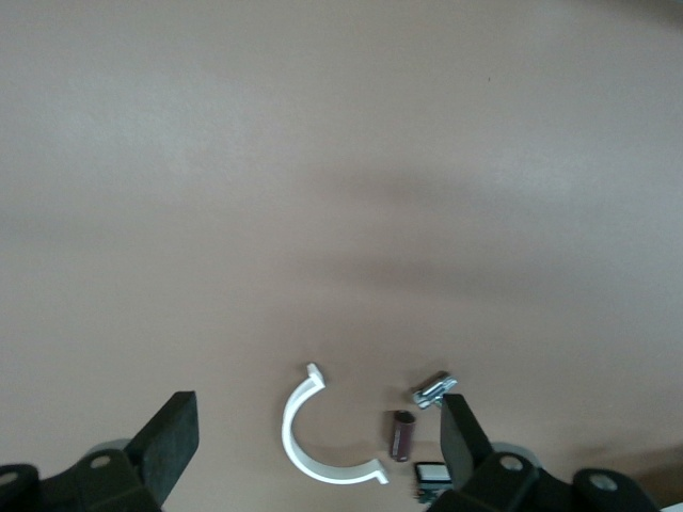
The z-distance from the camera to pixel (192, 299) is 19.8 inches.
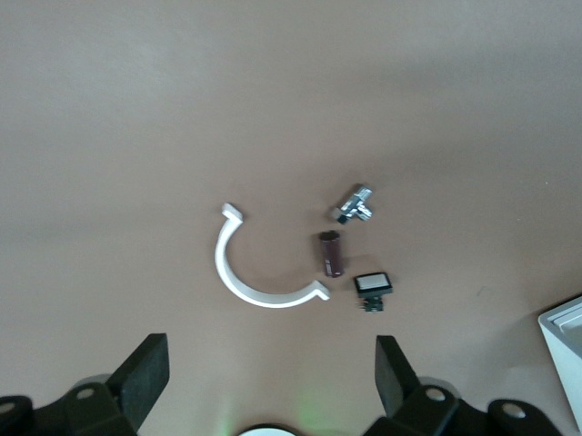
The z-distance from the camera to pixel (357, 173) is 18.3 inches.
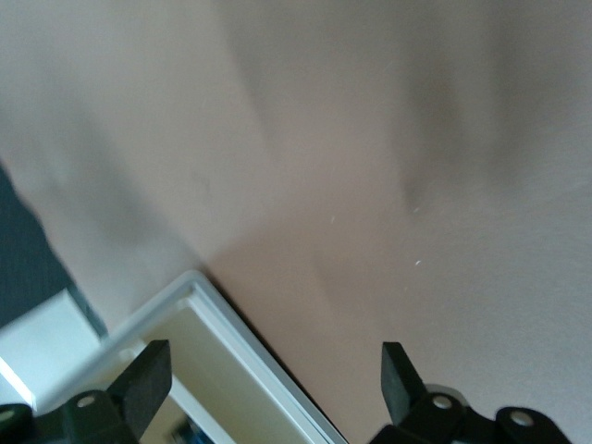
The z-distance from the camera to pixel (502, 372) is 8.7 inches.
